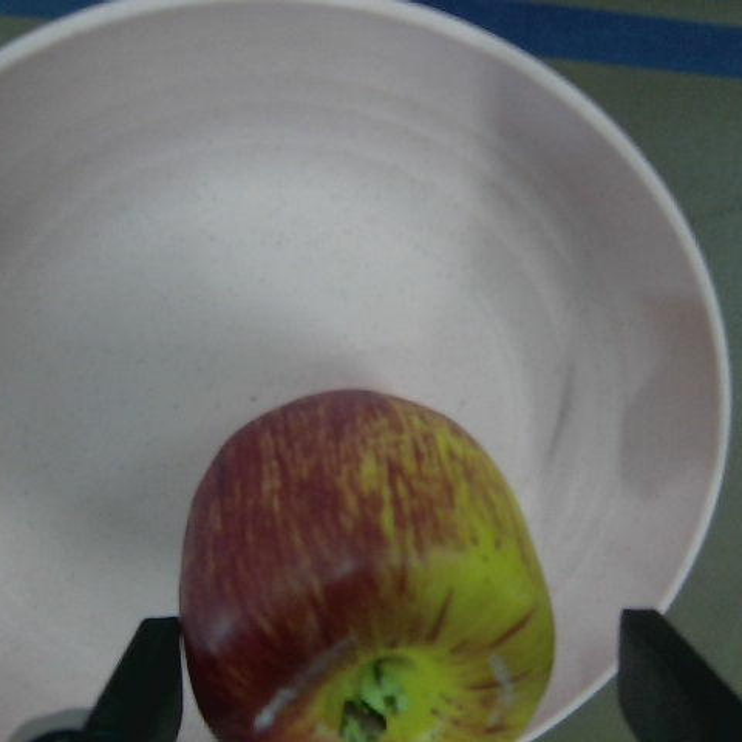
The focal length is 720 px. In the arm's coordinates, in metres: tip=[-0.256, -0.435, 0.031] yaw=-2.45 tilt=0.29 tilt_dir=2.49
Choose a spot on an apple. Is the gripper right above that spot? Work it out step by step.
Apple: at (367, 602)
Where the gripper would land: (378, 552)
Error right in the picture ≈ -0.011 m
Error up in the picture ≈ 0.040 m, after correcting for the viewing angle (in raw pixels, the point is below the landing spot)
Picture right, in the arm's axes = (cos(yaw), sin(yaw)) = (cos(-2.45), sin(-2.45)) = (-0.770, -0.638)
Picture up, in the arm's axes = (-sin(yaw), cos(yaw)) = (0.638, -0.770)
Move = error right * picture right + error up * picture up = -0.011 * (-0.770, -0.638) + 0.040 * (0.638, -0.770) = (0.034, -0.024) m
New position = tip + move = (-0.256, -0.435) + (0.034, -0.024) = (-0.222, -0.459) m
Length of the move = sqrt(0.034^2 + (-0.024)^2) = 0.042 m
Lined up (within 0.02 m)? 0.042 >= 0.02, so no
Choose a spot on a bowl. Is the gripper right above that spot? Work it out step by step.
Bowl: at (170, 220)
Where the gripper would land: (378, 552)
Error right in the picture ≈ -0.045 m
Error up in the picture ≈ 0.088 m
Picture right, in the arm's axes = (cos(yaw), sin(yaw)) = (cos(-2.45), sin(-2.45)) = (-0.770, -0.638)
Picture up, in the arm's axes = (-sin(yaw), cos(yaw)) = (0.638, -0.770)
Move = error right * picture right + error up * picture up = -0.045 * (-0.770, -0.638) + 0.088 * (0.638, -0.770) = (0.091, -0.039) m
New position = tip + move = (-0.256, -0.435) + (0.091, -0.039) = (-0.165, -0.474) m
Length of the move = sqrt(0.091^2 + (-0.039)^2) = 0.099 m
Lined up (within 0.02 m)? 0.099 >= 0.02, so no
